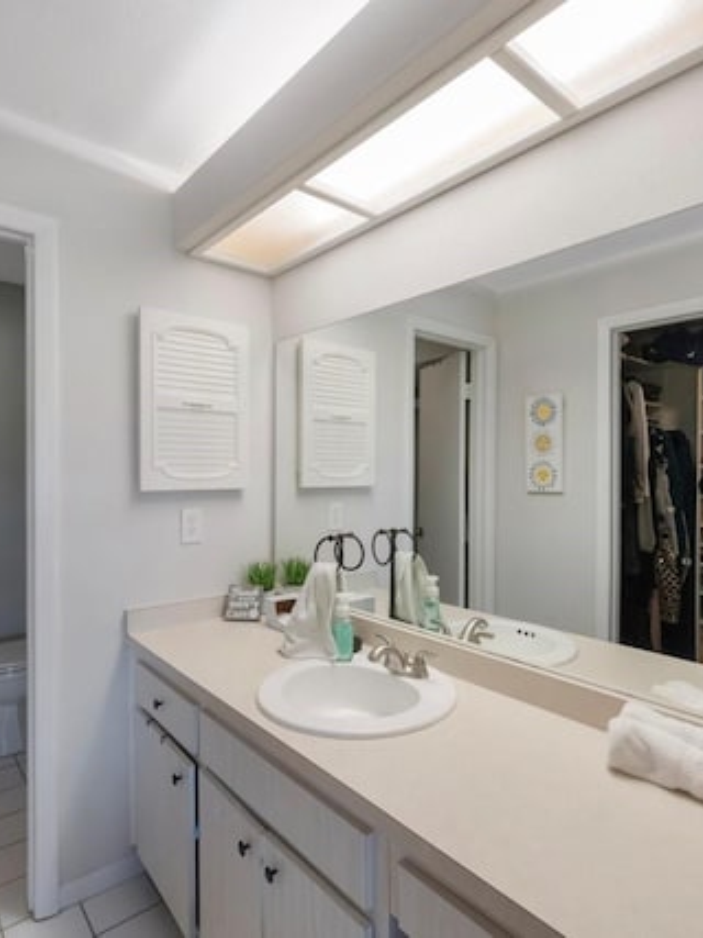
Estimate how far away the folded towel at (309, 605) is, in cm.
158.9
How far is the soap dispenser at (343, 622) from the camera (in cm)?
152.4
